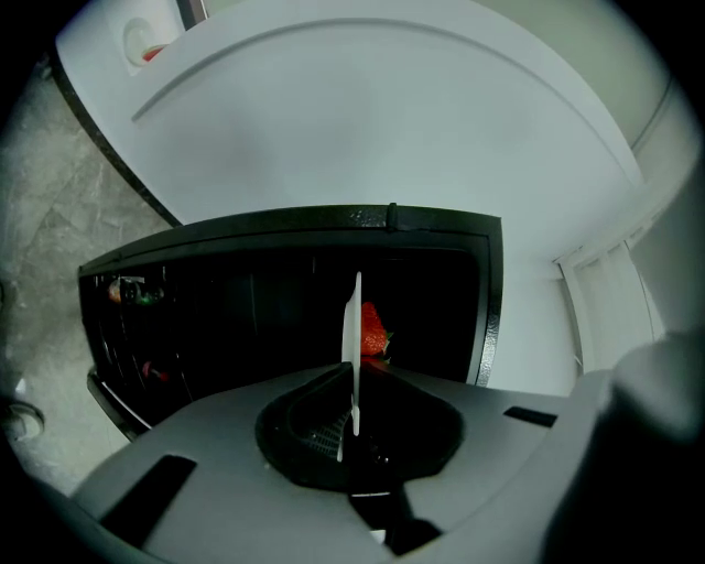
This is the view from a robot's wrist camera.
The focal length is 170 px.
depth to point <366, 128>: 0.318 metres
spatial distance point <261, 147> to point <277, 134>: 0.050 metres
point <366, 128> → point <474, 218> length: 0.383 metres
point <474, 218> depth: 0.118 metres
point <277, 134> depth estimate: 0.311 metres
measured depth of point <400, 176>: 0.351 metres
